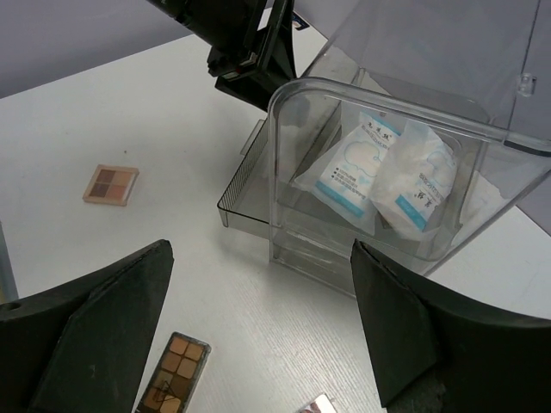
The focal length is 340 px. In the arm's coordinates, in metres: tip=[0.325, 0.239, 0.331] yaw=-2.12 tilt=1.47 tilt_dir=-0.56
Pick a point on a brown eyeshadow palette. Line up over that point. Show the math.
Brown eyeshadow palette: at (173, 382)
Spot straight below the gripper: (262, 364)
Offset right in the picture ~ -0.104 m
Offset up in the picture ~ -0.020 m
Picture right, in the arm's axes = (cos(yaw), sin(yaw)) = (cos(-2.12), sin(-2.12)) = (-0.522, -0.853)
Picture up, in the arm's axes = (-sin(yaw), cos(yaw)) = (0.853, -0.522)
Move = offset right * picture right + offset up * picture up = -0.104 * (-0.522, -0.853) + (-0.020) * (0.853, -0.522) = (0.037, 0.099) m
Target = tip + move = (0.325, 0.239) + (0.037, 0.099) = (0.362, 0.338) m
Distance to move = sqrt(0.037**2 + 0.099**2) = 0.106 m
Lined up before the move (within 0.02 m)? 0.106 >= 0.02, so no
